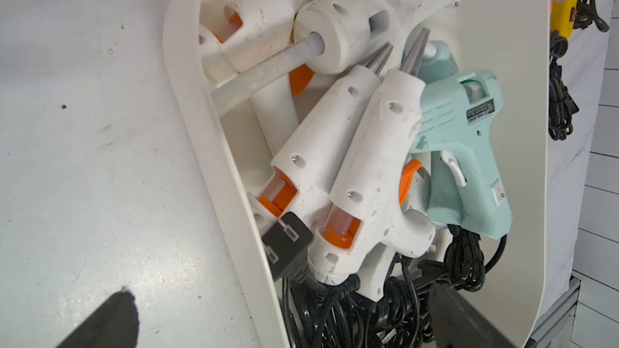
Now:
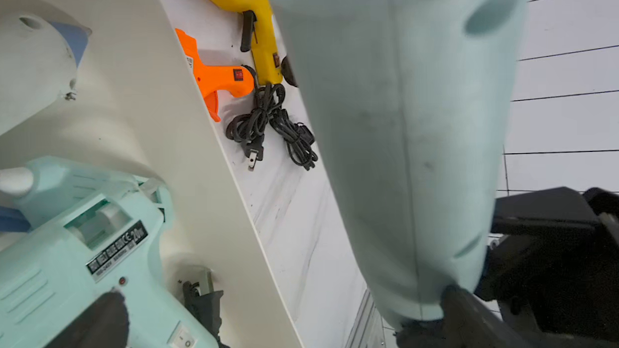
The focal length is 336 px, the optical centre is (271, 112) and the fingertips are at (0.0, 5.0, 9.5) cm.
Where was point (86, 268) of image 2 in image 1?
[466, 113]
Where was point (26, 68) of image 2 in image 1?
out of view
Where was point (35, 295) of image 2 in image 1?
[447, 114]
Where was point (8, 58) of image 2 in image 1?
out of view
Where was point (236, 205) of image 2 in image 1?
[542, 120]
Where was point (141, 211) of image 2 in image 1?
[494, 93]
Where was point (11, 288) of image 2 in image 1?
[440, 104]
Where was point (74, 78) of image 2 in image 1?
out of view
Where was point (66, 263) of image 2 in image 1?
[460, 104]
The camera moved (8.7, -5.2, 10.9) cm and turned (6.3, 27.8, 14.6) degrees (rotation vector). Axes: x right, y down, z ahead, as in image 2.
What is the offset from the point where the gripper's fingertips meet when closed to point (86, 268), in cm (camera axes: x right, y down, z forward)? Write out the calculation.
In image 1: (466, 113)
Lens distortion: small
Without the rotation = (466, 113) rotated by (-6.3, -27.8, -14.6) degrees = (285, 124)
Disparity in x = 285 − 86 = 199 px
Pixels from centre = 285 − 271 = 14 px
Depth = (focal length × move right − pixels from centre × move ahead) ÷ disparity = (336 × 8.7 − 14 × 10.9) ÷ 199 = (2923.2 − 152.6) ÷ 199 = 2770.6 ÷ 199 = 13.9 cm
Right of the camera ≈ -7.7 cm
Down from the camera ≈ 6.1 cm
From the fingertips = (right, down, depth) − fingertips = (-7.7, 6.1, 13.9) − (0.0, 5.0, 9.5) = (-7.7, 1.1, 4.4) cm
If I closed now, would that point be between the fingertips? no
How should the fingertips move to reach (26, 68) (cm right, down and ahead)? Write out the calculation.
In image 1: out of view, so can't triangulate
Depth by eye ≈ 14.2 cm
Right of the camera = (x − centre x) × depth ÷ focal length = (26 − 271) × 14.2 ÷ 336 = -10.4 cm
Down from the camera = (y − centre y) × depth ÷ focal length = (68 − 112) × 14.2 ÷ 336 = -1.9 cm
From the fingertips = (right, down, depth) − fingertips = (-10.4, -1.9, 14.2) − (0.0, 5.0, 9.5) = (-10.4, -6.9, 4.7) cm
If I closed now, would that point be between the fingertips? no
